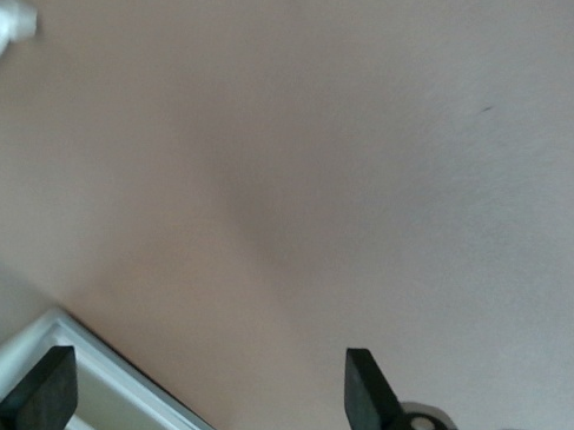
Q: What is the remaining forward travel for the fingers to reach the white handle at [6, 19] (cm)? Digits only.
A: 16
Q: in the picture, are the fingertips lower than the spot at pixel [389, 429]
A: no
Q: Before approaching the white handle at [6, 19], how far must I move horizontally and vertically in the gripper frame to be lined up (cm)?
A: left: 15, up: 17
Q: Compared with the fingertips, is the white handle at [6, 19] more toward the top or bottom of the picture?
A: top
